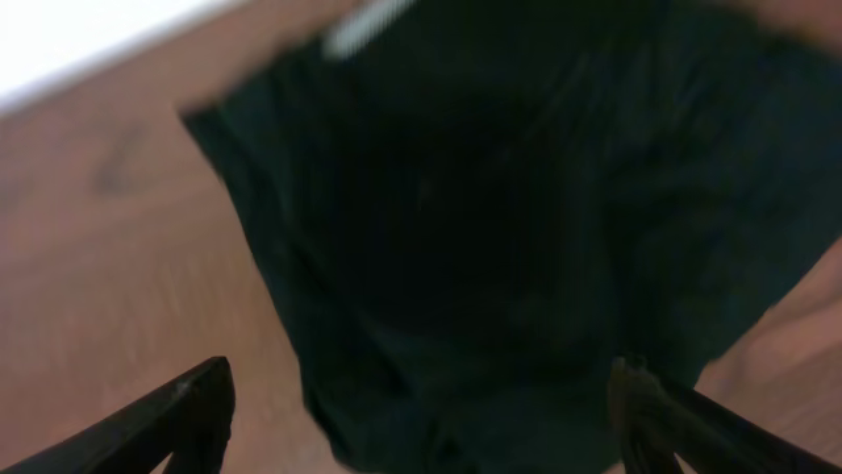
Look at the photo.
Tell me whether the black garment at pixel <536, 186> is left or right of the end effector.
right
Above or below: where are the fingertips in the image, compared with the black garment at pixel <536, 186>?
below
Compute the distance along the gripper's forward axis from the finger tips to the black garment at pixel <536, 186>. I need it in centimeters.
15.1
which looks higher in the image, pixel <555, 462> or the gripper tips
the gripper tips
